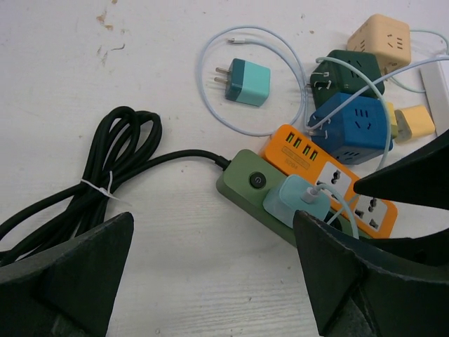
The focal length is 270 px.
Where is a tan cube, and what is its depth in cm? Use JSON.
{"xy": [382, 36], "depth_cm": 32.3}
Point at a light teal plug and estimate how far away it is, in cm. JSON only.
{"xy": [283, 200], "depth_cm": 21.3}
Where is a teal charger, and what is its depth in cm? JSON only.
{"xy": [247, 82], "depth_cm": 29.2}
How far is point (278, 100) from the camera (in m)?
0.33
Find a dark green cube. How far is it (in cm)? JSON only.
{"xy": [331, 78], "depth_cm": 30.4}
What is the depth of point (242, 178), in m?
0.26
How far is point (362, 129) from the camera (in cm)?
27.2
